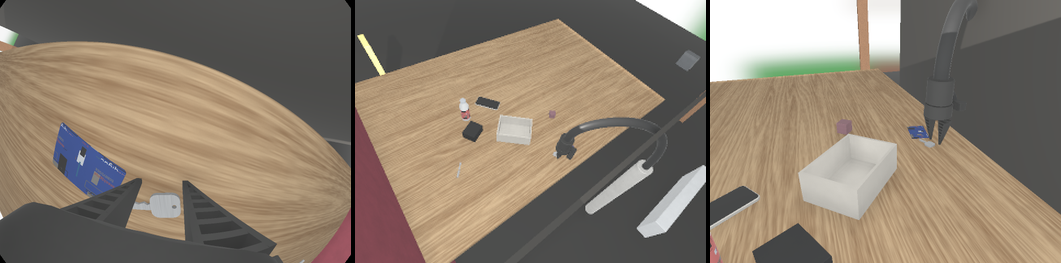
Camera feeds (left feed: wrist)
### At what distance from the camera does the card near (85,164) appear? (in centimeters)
~10.2 centimeters

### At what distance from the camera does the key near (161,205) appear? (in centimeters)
~10.1 centimeters

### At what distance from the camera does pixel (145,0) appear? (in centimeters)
~15.7 centimeters

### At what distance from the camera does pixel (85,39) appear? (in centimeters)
~36.4 centimeters

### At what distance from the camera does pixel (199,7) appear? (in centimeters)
~15.2 centimeters

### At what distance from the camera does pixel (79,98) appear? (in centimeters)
~9.8 centimeters

